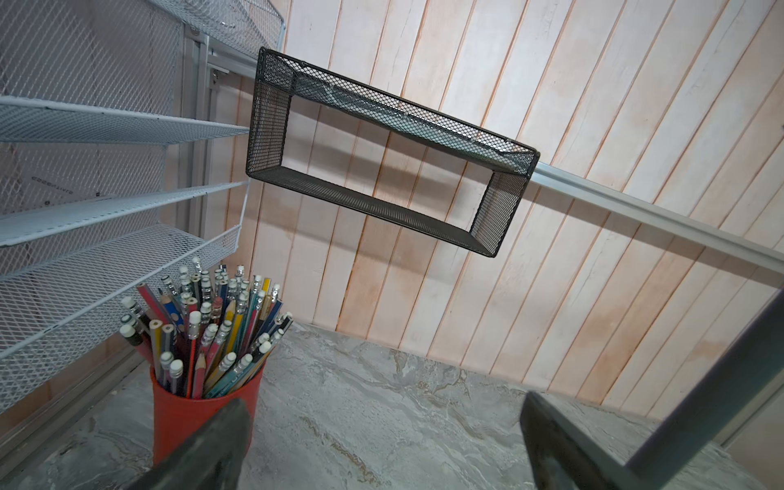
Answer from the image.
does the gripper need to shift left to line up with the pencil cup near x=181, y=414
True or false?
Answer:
True
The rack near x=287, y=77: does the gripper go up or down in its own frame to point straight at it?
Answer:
Up
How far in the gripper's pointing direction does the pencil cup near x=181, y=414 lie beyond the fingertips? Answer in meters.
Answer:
0.082 m
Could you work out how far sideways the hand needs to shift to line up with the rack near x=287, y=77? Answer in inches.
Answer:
4.3 in to the left
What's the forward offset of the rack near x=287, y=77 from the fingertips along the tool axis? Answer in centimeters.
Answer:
29.1 cm
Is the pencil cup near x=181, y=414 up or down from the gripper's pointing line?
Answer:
Down
